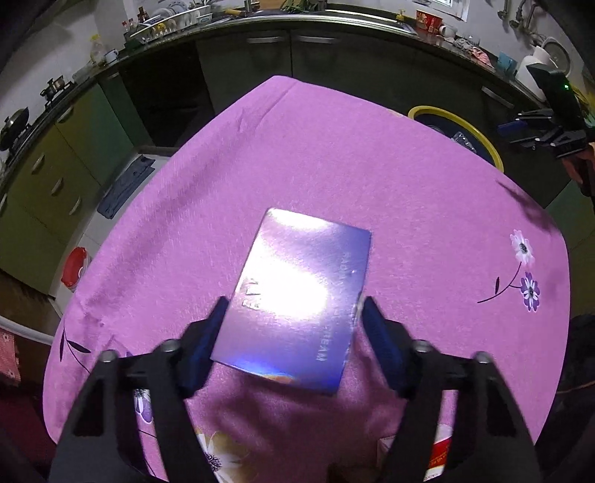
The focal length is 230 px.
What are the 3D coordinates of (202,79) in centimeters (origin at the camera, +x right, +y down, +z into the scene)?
(-40.2, -70.8, 74.4)

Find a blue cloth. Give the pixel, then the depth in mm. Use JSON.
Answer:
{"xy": [126, 185], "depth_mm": 1234}

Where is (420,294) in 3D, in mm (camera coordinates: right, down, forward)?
(102, 42, 164)

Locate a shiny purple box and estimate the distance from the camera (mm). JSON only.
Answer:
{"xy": [297, 293], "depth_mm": 92}

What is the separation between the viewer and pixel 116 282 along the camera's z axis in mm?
162

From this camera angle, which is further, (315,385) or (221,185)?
(221,185)

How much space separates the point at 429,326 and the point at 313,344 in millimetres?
125

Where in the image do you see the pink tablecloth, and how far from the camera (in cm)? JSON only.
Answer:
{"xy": [334, 163], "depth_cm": 22.6}

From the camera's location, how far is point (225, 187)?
21.3 centimetres

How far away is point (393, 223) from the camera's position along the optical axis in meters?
0.194

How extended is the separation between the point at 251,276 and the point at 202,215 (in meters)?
0.130

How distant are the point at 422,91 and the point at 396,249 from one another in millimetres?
702

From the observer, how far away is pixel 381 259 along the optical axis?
7.06 inches

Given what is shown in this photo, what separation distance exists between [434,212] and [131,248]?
0.297 m

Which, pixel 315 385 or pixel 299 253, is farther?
pixel 299 253

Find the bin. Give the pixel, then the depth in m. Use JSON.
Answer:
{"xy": [464, 130], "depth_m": 0.380}

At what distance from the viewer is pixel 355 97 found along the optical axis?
0.296m

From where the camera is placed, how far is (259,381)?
5.53 inches

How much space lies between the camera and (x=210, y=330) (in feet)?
0.278

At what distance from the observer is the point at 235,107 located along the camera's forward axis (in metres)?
0.252

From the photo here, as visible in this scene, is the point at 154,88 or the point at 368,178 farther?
the point at 154,88
